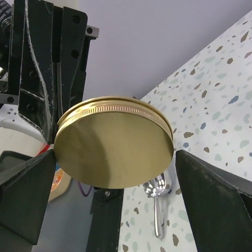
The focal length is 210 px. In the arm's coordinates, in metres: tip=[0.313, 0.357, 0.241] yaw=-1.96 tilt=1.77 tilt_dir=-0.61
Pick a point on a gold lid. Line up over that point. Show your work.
Gold lid: at (113, 144)
Where the gripper would land: (115, 153)
Offset right in the picture ≈ 0.013 m
Offset up in the picture ≈ -0.012 m (measured parallel to the ground, though from here the point appears above the landing spot)
Picture right, in the arm's axes = (cos(yaw), sin(yaw)) = (cos(-1.96), sin(-1.96)) = (-0.379, -0.925)
Picture up, in the arm's axes = (-sin(yaw), cos(yaw)) = (0.925, -0.379)
Move = offset right × picture right + offset up × picture up = 0.013 × (-0.379, -0.925) + (-0.012) × (0.925, -0.379) = (-0.016, -0.007) m
New position = tip + move = (0.313, 0.357) + (-0.016, -0.007) = (0.297, 0.350) m
Distance to move = √((-0.016)² + (-0.007)²) = 0.017 m
Lined up already (within 0.02 m)? 0.017 < 0.02, so yes
